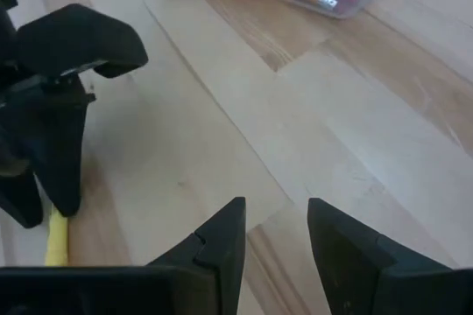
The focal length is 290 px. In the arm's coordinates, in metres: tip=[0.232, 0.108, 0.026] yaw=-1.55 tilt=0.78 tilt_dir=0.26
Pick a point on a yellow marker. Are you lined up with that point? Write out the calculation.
Yellow marker: at (58, 239)
Where the gripper would land, going straight down: (292, 228)
Offset right in the image ≈ -0.144 m
Offset up in the image ≈ -0.003 m
Image right, in the arm's axes = (cos(yaw), sin(yaw)) = (cos(-1.55), sin(-1.55)) = (0.021, -1.000)
Image up, in the arm's axes = (-sin(yaw), cos(yaw)) = (1.000, 0.021)
Move = offset right * image right + offset up * image up = -0.144 * (0.021, -1.000) + (-0.003) * (1.000, 0.021) = (-0.006, 0.144) m
Target = tip + move = (0.232, 0.108) + (-0.006, 0.144) = (0.226, 0.252) m
Length of the move = sqrt((-0.006)^2 + 0.144^2) = 0.144 m
Lined up (within 0.02 m)? 0.144 >= 0.02, so no
